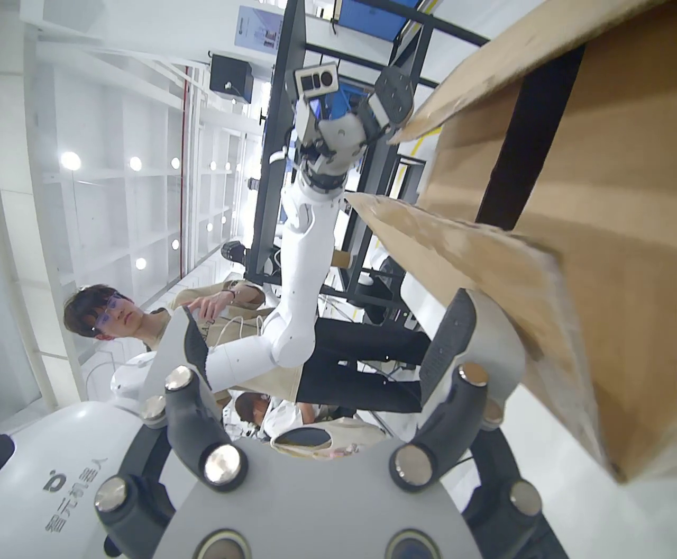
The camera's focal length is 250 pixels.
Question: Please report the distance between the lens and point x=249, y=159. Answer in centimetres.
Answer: 503 cm.

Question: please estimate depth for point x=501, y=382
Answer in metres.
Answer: 0.08 m.

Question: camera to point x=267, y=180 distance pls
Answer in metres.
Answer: 0.71 m.

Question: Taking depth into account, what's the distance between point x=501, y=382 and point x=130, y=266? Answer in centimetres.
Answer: 515 cm.

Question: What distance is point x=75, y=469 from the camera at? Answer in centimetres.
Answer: 25 cm.

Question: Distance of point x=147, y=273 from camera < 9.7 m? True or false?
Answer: True.

